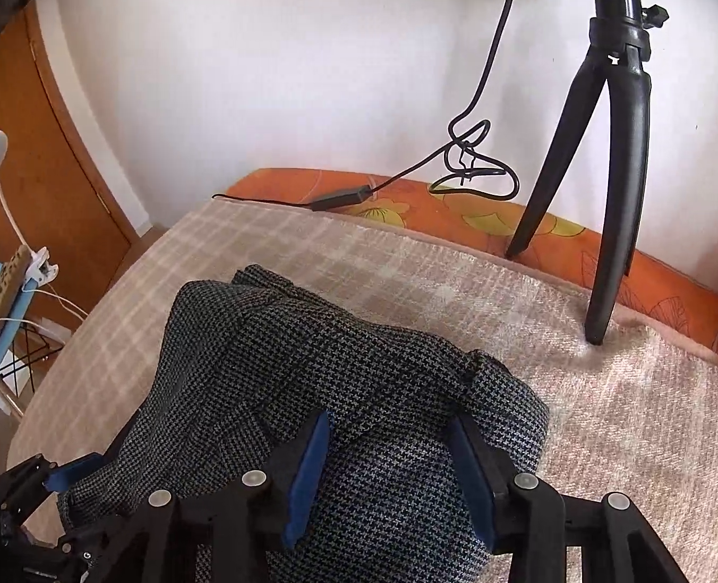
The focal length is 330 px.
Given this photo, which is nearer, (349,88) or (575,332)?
(575,332)

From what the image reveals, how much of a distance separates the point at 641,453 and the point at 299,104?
443 millimetres

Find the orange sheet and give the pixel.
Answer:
(489, 219)

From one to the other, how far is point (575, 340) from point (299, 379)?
0.495ft

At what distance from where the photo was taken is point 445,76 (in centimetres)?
22.5

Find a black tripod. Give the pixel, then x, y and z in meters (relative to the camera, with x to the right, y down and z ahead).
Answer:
(611, 177), at (0.121, -0.061, 0.120)

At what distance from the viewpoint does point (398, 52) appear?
9.09 inches

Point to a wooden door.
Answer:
[22, 166]

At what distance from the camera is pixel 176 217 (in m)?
1.033

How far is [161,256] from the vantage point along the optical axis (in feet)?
1.181

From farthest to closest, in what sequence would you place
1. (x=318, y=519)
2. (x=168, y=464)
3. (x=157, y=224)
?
1. (x=157, y=224)
2. (x=168, y=464)
3. (x=318, y=519)

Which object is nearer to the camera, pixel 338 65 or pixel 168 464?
pixel 168 464

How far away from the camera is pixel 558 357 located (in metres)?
0.153

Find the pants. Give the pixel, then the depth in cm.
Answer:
(330, 389), 11.3 cm

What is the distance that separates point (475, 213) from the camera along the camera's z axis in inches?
10.48

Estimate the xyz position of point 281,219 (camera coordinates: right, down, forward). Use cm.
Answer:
(-7.8, -7.3, 32.3)

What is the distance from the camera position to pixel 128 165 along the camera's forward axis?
1046mm

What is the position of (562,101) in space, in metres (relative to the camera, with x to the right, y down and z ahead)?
(0.141, -0.145, 0.177)

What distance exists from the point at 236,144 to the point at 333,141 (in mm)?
229

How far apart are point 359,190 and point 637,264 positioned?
0.246 meters

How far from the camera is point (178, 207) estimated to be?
93.4 centimetres
